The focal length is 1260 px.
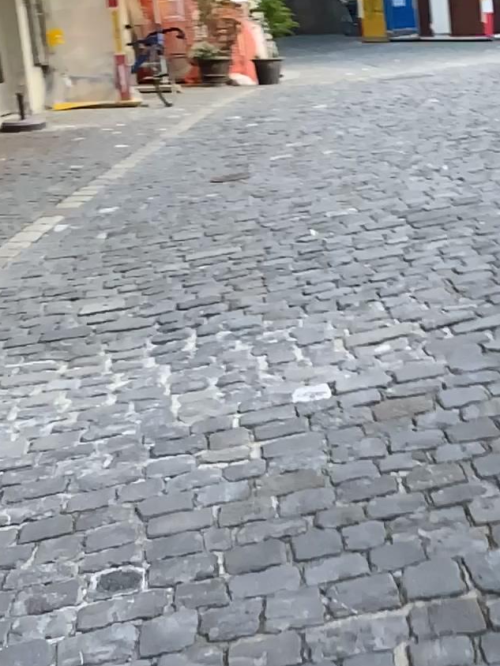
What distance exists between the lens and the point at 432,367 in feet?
12.6

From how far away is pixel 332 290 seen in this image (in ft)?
16.2

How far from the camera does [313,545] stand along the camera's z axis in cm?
282

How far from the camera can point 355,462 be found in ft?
10.6

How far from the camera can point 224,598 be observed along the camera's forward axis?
8.73 feet

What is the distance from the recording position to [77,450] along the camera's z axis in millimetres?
3664
